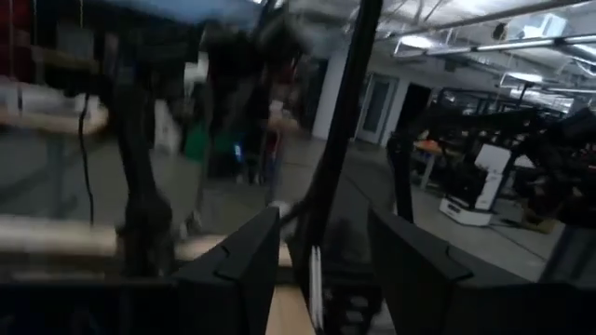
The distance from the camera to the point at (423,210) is 4.3 metres.
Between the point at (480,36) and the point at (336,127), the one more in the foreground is the point at (336,127).
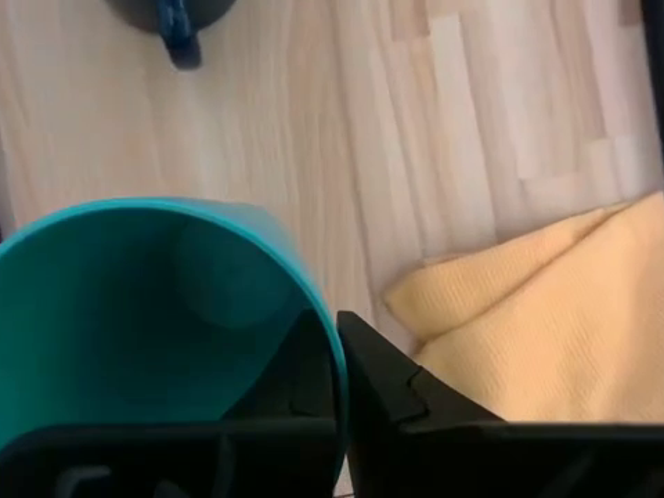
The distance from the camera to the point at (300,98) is 0.3 metres.
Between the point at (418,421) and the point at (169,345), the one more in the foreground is the point at (418,421).
